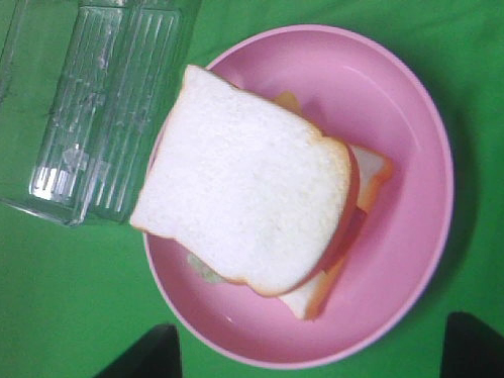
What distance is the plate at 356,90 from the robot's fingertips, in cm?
Roughly 22.4 centimeters.
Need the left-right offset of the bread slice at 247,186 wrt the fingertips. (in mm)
Maybe 28 millimeters to the left.
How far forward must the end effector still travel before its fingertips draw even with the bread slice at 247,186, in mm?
171 millimeters more.
